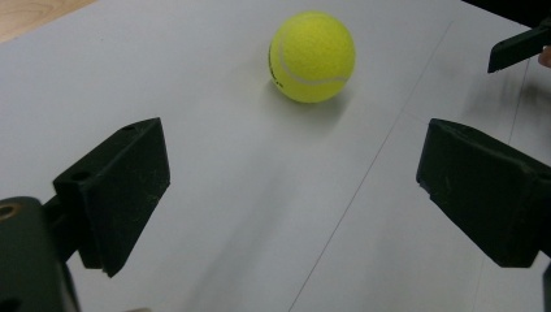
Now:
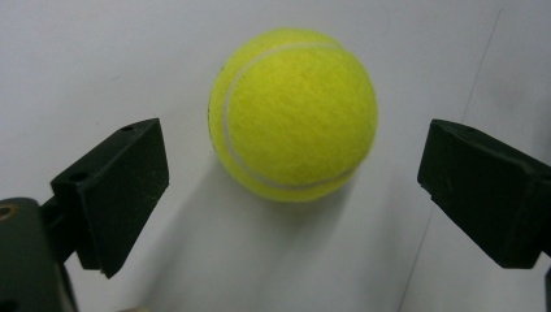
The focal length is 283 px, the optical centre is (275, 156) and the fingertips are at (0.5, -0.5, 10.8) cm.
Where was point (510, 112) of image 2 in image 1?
[450, 79]
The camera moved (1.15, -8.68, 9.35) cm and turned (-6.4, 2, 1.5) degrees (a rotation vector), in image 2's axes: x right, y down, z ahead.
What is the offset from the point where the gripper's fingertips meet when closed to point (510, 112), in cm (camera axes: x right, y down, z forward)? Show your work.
Same point in image 1: (450, 79)
Lens distortion: small
With the camera's turn undone = (450, 79) rotated by (6.4, -2, -1.5) degrees = (440, 41)
Disparity in y = 41 - 112 = -71 px
Pixels from centre = 41 - 156 = -115 px
Depth = (focal length * move down - pixels from centre * move ahead) / disparity = (283 * (-8.68) - (-115) * 9.35) / (-71) = (-2456.44 - (-1075.25)) / (-71) = -1381.19 / (-71) = 19.5 cm
Right of the camera ~ 16.4 cm
Down from the camera ~ -3.0 cm
Offset = (right, down, depth) - fingertips = (16.4, -3.0, 19.5) - (0.5, -0.5, 10.8) = (15.9, -2.5, 8.7) cm
Would the fingertips close on that exact spot? no
